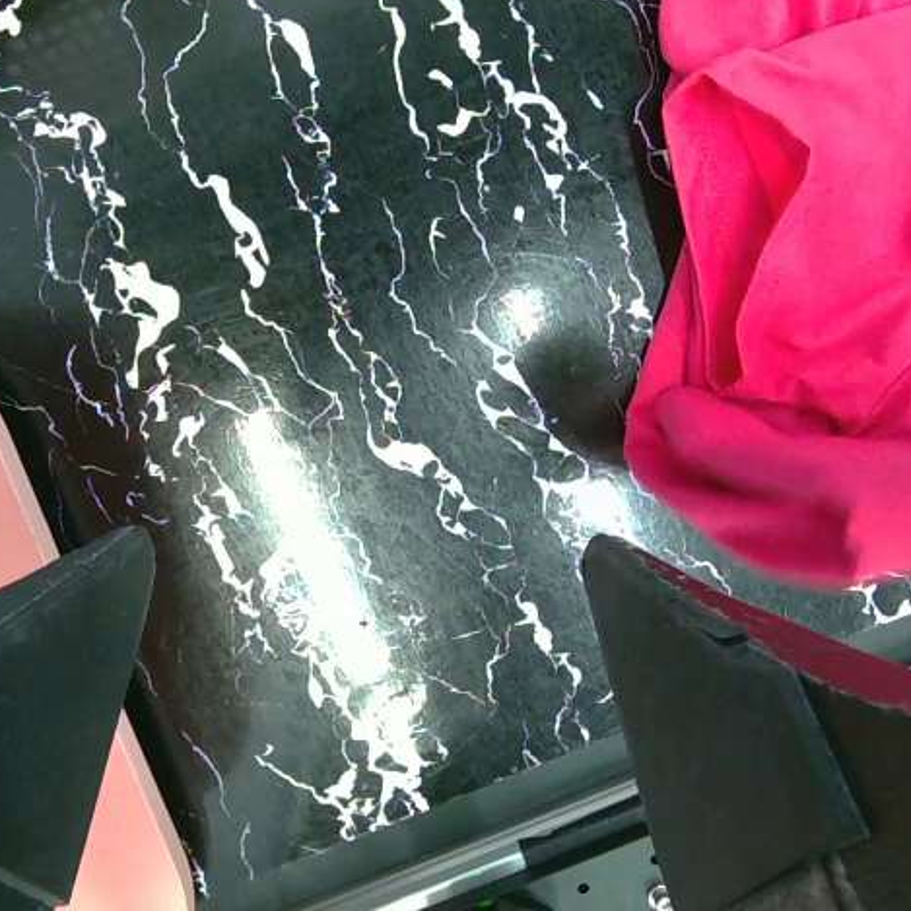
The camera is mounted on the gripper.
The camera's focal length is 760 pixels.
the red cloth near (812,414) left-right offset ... Right by 20 cm
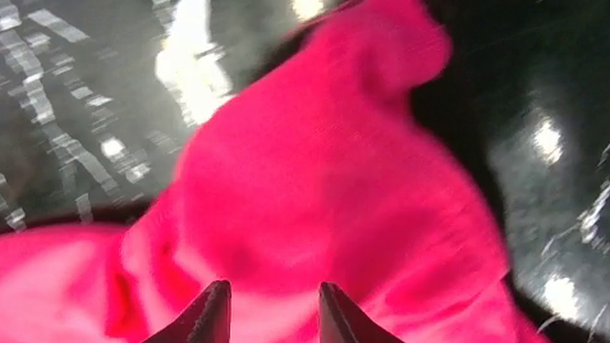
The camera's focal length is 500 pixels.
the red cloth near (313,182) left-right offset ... Right by 1 cm
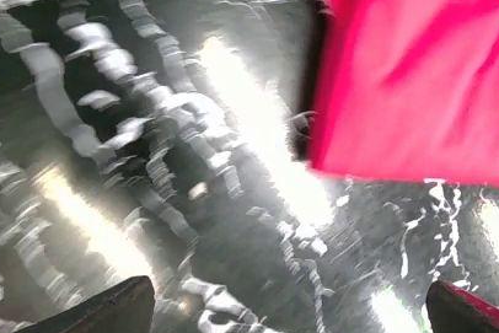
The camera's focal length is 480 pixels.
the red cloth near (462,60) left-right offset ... Right by 9 cm
